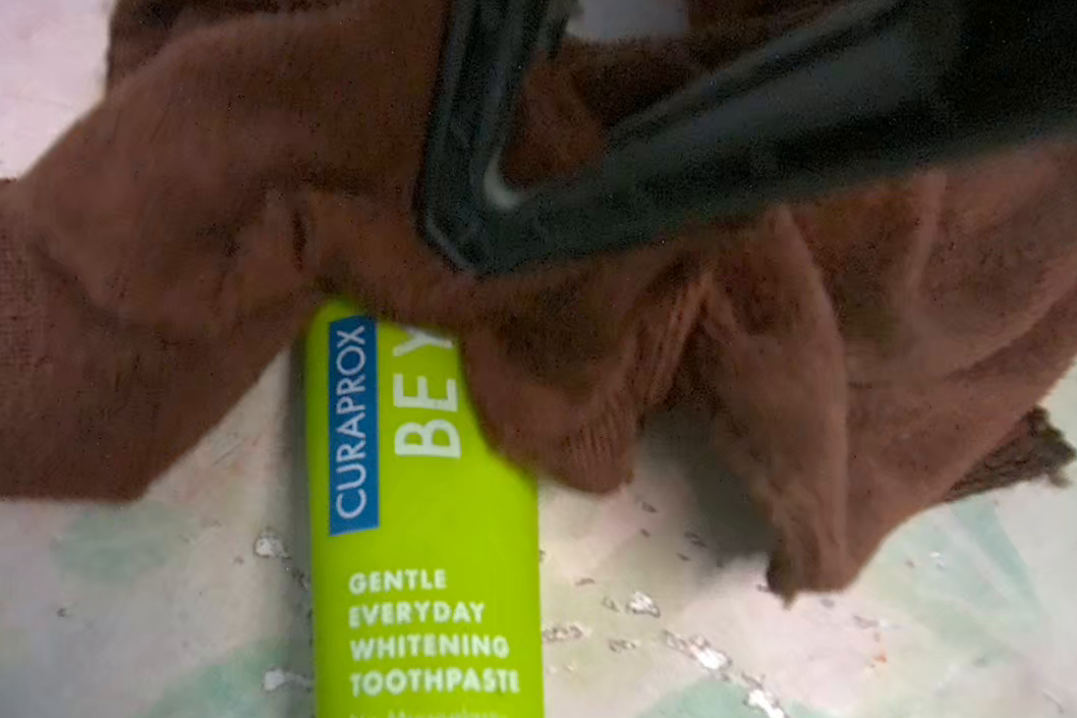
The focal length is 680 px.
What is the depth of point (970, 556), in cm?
11.5
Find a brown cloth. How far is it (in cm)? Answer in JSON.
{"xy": [866, 329], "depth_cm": 10.0}
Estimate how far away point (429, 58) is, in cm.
8.7
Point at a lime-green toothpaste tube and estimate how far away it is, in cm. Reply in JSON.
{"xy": [426, 511], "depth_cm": 8.9}
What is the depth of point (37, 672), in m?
0.104
